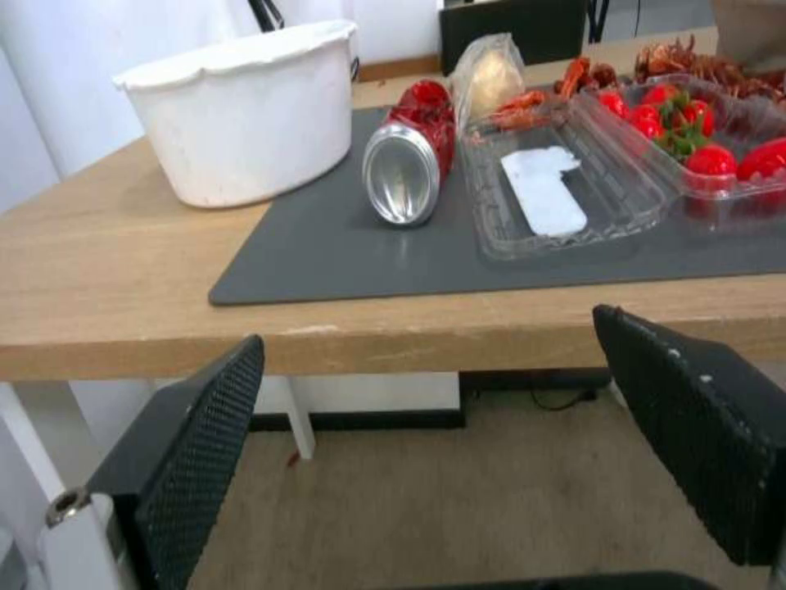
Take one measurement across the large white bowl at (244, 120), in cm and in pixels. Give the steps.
Physical size: about 18.7 cm
Opposite edges: (152, 145), (351, 92)
Size in the image = sqrt((351 - 152)^2 + (145 - 92)^2) = 206 px
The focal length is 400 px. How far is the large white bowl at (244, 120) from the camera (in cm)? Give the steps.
Distance = focal length * physical size / size in the image = 400 * 18.7 / 206 = 36.3 cm
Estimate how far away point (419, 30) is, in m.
0.740
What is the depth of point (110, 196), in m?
0.465
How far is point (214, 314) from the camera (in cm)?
25.2
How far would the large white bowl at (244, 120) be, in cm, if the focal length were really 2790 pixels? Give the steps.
Distance = focal length * physical size / size in the image = 2790 * 18.7 / 206 = 253.3 cm
